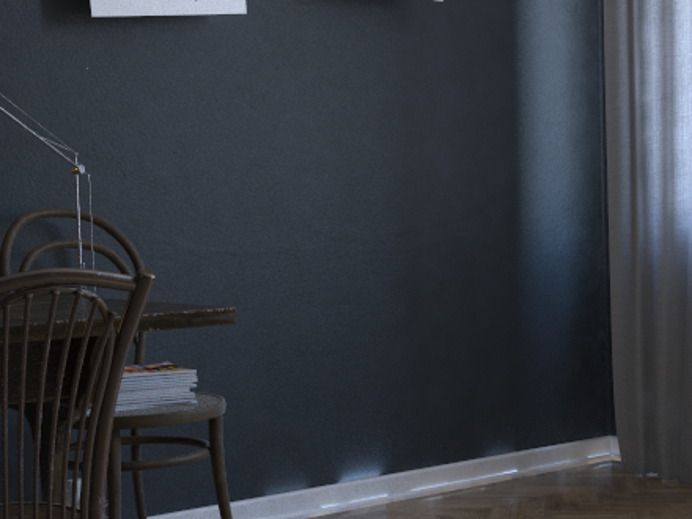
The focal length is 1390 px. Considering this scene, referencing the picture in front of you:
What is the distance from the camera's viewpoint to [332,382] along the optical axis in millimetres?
4143

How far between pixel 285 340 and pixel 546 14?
147cm

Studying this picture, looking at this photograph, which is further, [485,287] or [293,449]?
[485,287]

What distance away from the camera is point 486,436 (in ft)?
14.8

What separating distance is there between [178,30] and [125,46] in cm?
17

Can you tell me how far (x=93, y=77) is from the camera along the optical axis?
3680mm

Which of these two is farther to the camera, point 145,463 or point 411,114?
point 411,114

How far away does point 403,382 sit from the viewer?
4303 mm

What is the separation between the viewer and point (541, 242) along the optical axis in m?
4.65

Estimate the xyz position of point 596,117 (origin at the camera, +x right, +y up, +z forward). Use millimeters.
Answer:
(863, 489, 4801)

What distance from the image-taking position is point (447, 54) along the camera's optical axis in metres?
4.40

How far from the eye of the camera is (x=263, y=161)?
400cm

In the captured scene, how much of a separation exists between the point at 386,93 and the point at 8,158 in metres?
1.23

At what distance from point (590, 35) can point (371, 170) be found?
1.06 m

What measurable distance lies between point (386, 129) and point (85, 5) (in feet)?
3.37

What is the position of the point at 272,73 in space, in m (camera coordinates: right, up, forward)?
(-0.21, 0.53, 4.01)

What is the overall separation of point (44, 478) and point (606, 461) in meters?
2.59

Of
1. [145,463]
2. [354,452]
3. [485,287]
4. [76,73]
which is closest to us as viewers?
[145,463]

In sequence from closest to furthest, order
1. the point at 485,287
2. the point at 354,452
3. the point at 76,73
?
the point at 76,73
the point at 354,452
the point at 485,287

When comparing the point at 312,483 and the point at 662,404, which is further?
the point at 662,404

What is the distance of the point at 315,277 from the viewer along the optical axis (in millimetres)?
4104

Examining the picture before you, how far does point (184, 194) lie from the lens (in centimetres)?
384

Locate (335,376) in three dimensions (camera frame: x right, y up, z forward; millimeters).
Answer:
(-30, -350, 4149)
